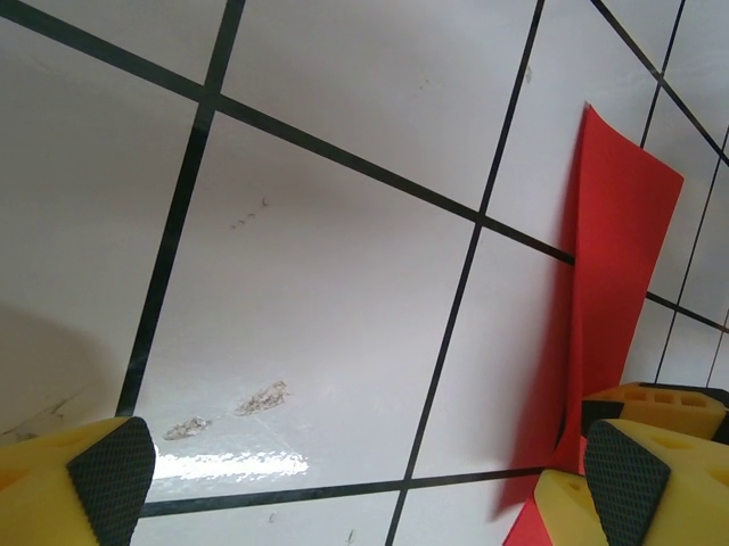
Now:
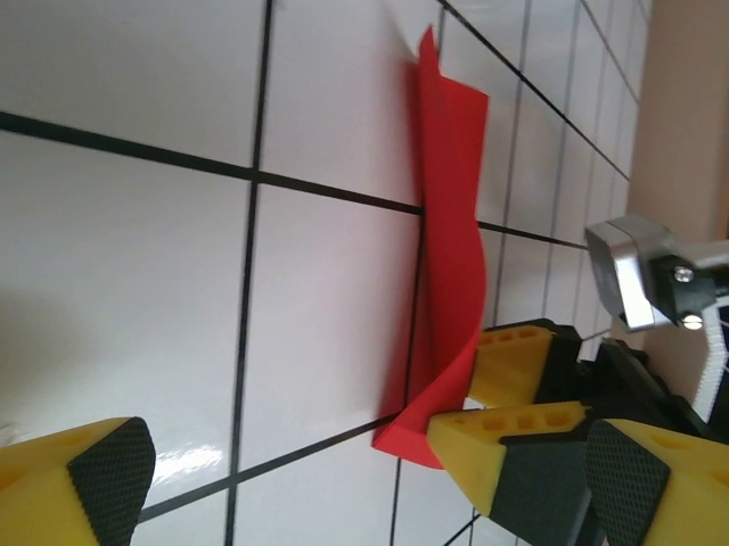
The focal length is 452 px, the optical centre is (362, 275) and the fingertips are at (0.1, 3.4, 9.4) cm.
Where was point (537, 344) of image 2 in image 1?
[703, 416]
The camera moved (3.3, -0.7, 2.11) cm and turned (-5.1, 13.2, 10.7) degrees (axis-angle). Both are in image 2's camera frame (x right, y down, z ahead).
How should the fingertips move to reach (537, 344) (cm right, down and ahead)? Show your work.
In image 1: (703, 416)
Lens distortion: too large to triangulate
Depth ≈ 23.1 cm
Right of the camera = (x − centre x) × depth ÷ focal length = (537 − 362) × 23.1 ÷ 452 = 8.9 cm
Down from the camera = (y − centre y) × depth ÷ focal length = (344 − 275) × 23.1 ÷ 452 = 3.5 cm
Offset = (right, down, depth) − fingertips = (8.9, 3.5, 23.1) − (0.1, 3.4, 9.4) = (8.8, 0.1, 13.7) cm
If I closed now, would that point be between the fingertips? no
